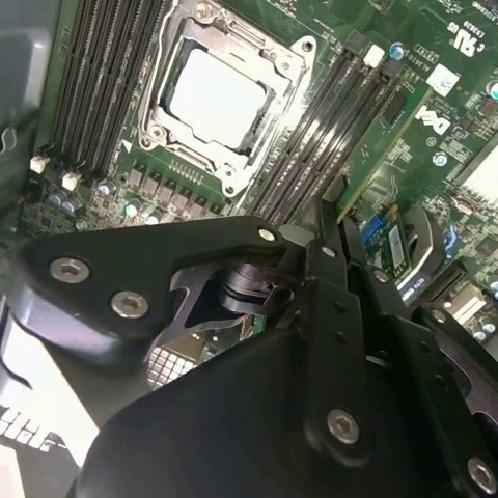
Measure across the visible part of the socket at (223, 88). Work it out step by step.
Physical size ≈ 8.5 cm
Edge pixels: (195, 168), (248, 21)
Size in the image = √((248 - 195)² + (168 - 21)²) = 156 px
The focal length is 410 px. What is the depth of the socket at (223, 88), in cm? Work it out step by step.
Distance from the camera = focal length · physical size / size in the image = 410 · 8.5 / 156 = 22.3 cm
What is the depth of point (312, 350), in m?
0.079
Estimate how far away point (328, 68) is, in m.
0.209
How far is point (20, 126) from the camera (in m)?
0.237
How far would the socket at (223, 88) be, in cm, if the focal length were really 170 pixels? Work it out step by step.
Distance from the camera = focal length · physical size / size in the image = 170 · 8.5 / 156 = 9.3 cm
